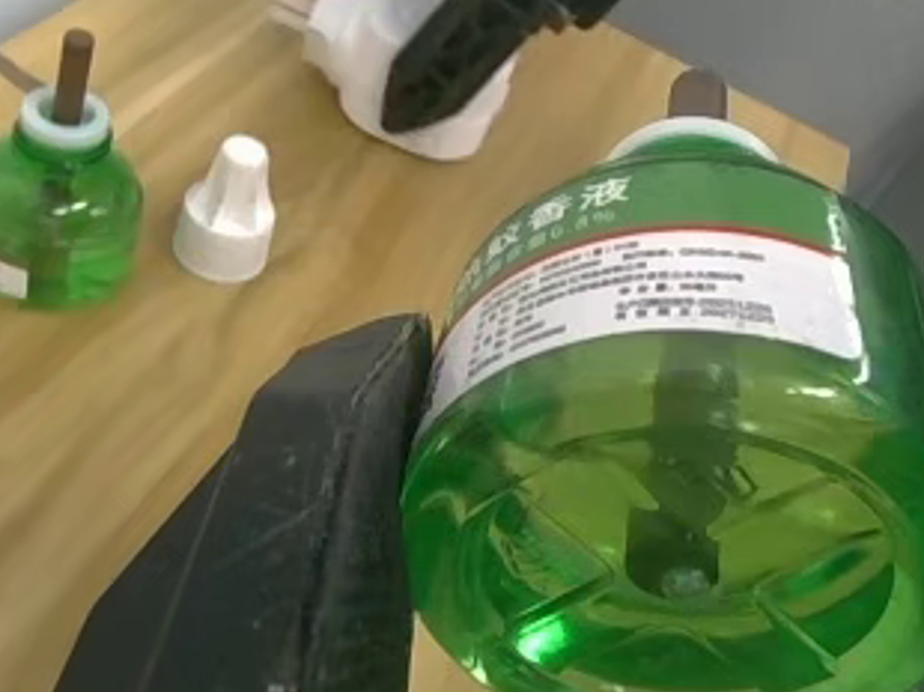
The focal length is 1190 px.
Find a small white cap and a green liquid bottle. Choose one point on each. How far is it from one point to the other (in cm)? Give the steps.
Small white cap: at (225, 222), depth ≈ 34.7 cm
Green liquid bottle: at (55, 198), depth ≈ 30.7 cm
Difference in the image plane ≈ 3.3 cm
Depth difference = 34.7 - 30.7 = 4.0 cm
Distance = √(difference in the image plane² + depth difference²) = √(3.3² + 4.0²) = 5.2 cm
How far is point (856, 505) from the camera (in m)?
0.082
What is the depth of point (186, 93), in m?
0.412
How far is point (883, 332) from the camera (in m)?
0.084
